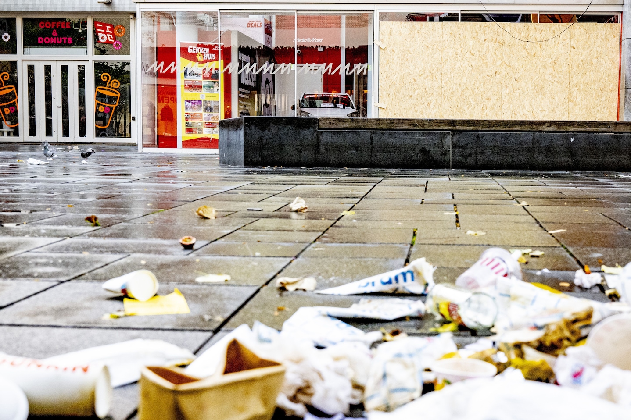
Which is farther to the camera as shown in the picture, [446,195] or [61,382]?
[446,195]

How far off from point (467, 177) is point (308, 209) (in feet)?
13.4

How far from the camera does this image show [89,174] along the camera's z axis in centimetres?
965

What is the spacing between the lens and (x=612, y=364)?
157cm

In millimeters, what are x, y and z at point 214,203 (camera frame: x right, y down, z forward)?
(-788, -48, 6091)

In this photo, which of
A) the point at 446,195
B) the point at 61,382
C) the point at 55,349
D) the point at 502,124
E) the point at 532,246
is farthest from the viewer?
the point at 502,124

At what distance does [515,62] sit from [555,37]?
861 millimetres

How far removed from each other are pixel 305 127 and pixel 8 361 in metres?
9.50

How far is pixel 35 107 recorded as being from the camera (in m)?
23.8

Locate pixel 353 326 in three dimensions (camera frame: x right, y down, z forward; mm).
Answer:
(118, 361, 2313)

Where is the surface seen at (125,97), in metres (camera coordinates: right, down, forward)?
(-5.68, -3.38, 23.53)

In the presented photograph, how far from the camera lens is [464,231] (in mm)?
4348

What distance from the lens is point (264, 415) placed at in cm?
159

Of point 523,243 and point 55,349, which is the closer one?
point 55,349

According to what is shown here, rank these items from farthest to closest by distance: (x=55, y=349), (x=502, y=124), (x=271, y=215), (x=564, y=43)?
(x=564, y=43)
(x=502, y=124)
(x=271, y=215)
(x=55, y=349)

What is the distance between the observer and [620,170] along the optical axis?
10.4 meters

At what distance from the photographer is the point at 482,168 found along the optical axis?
1072 centimetres

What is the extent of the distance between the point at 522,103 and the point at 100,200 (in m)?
10.1

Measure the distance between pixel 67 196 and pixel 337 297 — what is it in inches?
178

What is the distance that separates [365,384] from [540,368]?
1.36ft

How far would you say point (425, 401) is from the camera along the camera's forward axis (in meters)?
1.51

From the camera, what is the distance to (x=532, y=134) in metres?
10.6

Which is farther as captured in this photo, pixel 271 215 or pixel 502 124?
pixel 502 124
